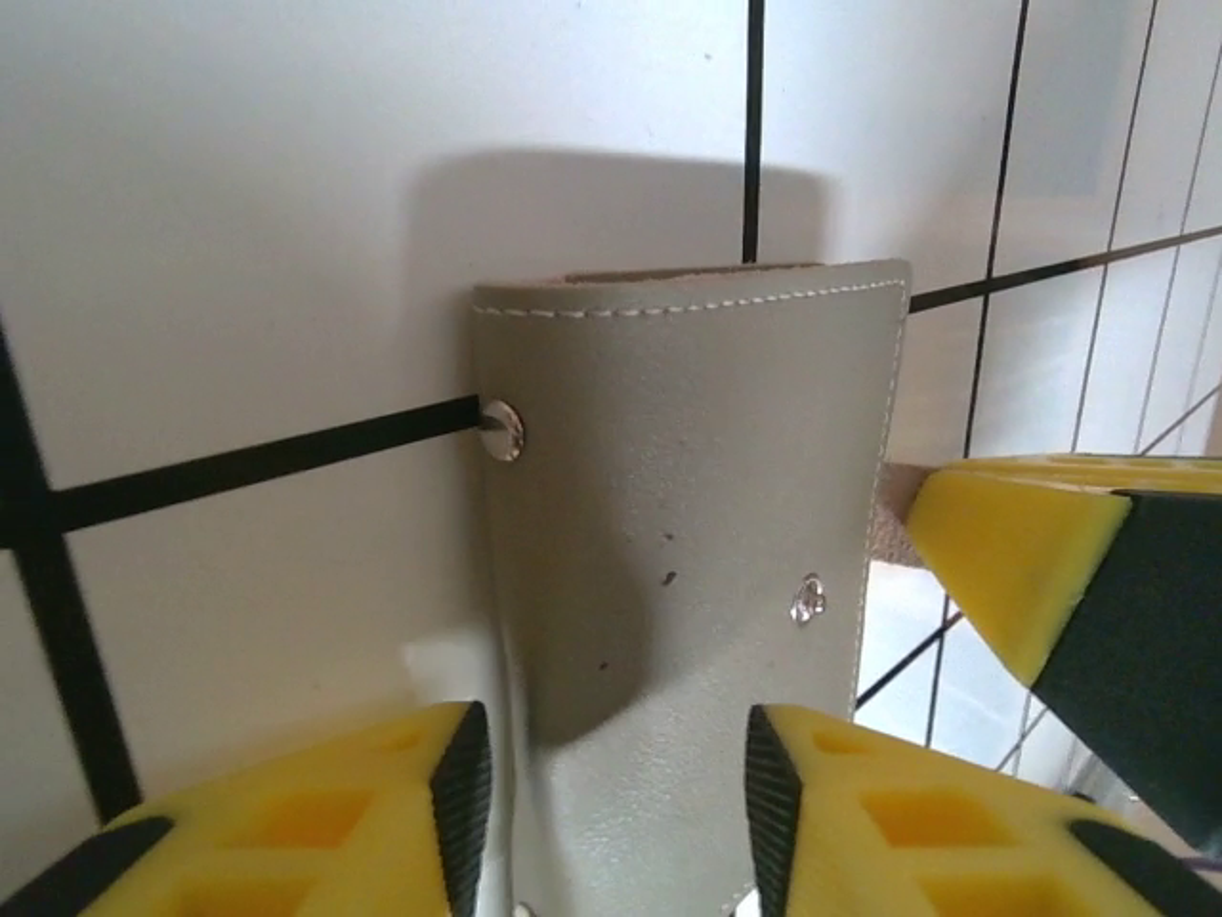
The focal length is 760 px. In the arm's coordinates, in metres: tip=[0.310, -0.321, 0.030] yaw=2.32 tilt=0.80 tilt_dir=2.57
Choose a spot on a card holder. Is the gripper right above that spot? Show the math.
Card holder: pixel (688, 574)
Where the gripper would land: (601, 727)
Gap right in the image ≈ 0.014 m
Gap up in the image ≈ 0.017 m
Image right, in the arm's axes = (cos(yaw), sin(yaw)) = (cos(2.32), sin(2.32)) = (-0.681, 0.732)
Image up, in the arm's axes = (-sin(yaw), cos(yaw)) = (-0.732, -0.681)
Move = gap right × image right + gap up × image up = 0.014 × (-0.681, 0.732) + 0.017 × (-0.732, -0.681) = (-0.022, -0.001) m
New position = tip + move = (0.310, -0.321) + (-0.022, -0.001) = (0.288, -0.322) m
Distance to move = √((-0.022)² + (-0.001)²) = 0.022 m
Lined up (within 0.02 m)? 0.022 ≥ 0.02, so no
